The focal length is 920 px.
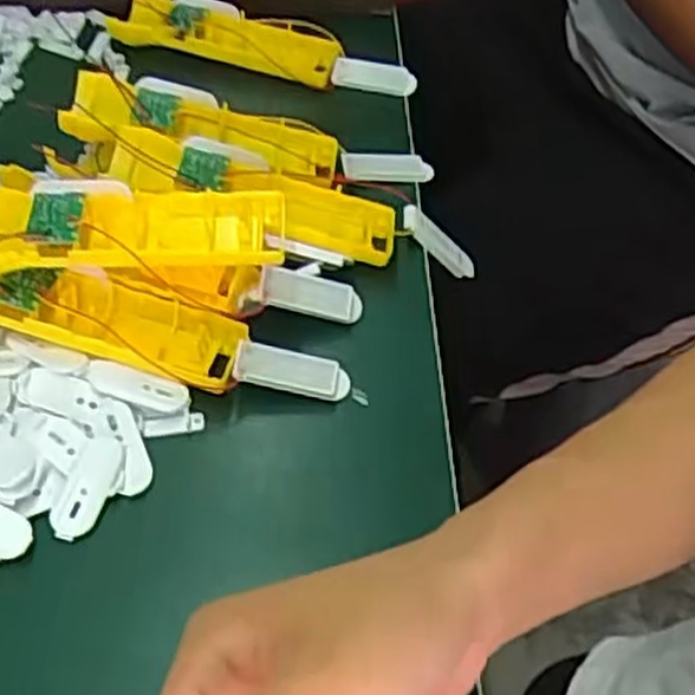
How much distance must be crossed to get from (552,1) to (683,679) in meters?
0.596

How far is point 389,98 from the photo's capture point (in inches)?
24.75

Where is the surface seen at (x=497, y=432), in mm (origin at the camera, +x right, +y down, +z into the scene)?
(161, 91, 985)

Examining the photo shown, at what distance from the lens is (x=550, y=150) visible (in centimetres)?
72.4

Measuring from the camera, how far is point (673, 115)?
697 millimetres

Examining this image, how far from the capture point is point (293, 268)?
1.583 ft

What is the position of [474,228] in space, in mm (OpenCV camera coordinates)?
(106, -99, 757)

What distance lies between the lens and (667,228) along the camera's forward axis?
0.734 metres

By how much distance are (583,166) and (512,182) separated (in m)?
0.057

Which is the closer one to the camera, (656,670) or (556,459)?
(556,459)

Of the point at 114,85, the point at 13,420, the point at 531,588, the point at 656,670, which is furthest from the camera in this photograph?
the point at 114,85

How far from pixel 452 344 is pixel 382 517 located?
372mm

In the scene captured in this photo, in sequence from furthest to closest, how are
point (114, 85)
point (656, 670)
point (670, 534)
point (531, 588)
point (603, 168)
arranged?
point (603, 168) → point (114, 85) → point (656, 670) → point (670, 534) → point (531, 588)

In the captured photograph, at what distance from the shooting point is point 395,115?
632mm

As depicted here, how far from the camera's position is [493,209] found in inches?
29.48

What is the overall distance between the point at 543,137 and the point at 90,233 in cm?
41.4

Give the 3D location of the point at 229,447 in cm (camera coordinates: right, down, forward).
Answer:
(-5.6, 4.8, 44.1)

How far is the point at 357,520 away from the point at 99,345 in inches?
5.89

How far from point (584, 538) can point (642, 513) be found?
34mm

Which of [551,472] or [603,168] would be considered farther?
[603,168]

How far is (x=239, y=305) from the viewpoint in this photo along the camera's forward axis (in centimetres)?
46.8

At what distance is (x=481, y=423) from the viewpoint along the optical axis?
975mm
